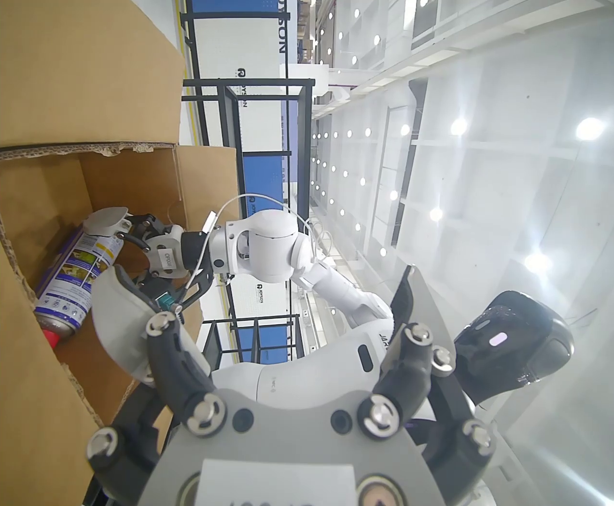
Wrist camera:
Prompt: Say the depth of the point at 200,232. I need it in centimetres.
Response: 32.3

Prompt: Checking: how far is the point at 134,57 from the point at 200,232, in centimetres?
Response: 20.1

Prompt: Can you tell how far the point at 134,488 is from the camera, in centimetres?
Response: 5.2

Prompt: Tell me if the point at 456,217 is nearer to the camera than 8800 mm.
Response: yes

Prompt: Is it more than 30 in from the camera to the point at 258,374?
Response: no

